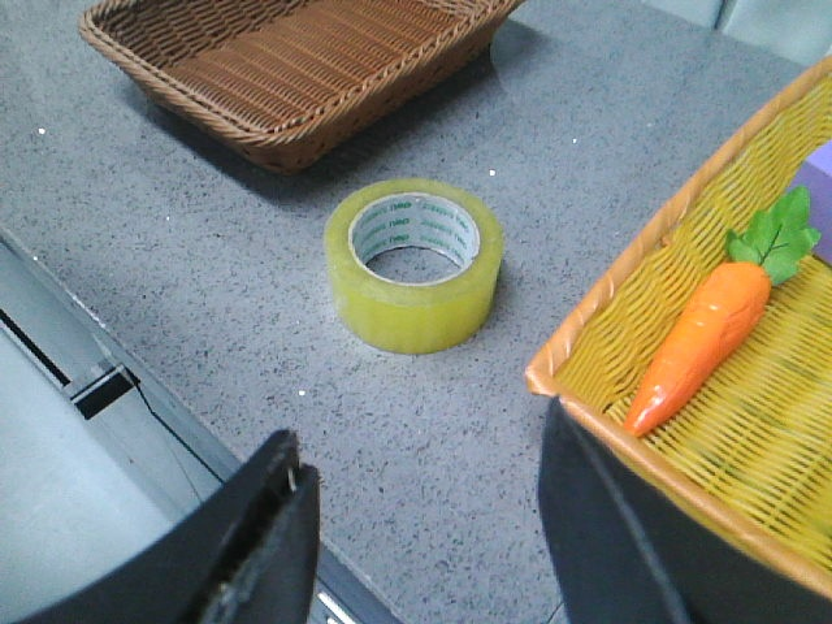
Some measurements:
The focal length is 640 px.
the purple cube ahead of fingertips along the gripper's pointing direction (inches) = 12
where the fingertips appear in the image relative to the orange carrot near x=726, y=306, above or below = below
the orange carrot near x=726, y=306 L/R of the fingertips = right
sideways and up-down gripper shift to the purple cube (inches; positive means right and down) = (+10, +0)
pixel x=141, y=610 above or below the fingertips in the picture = below
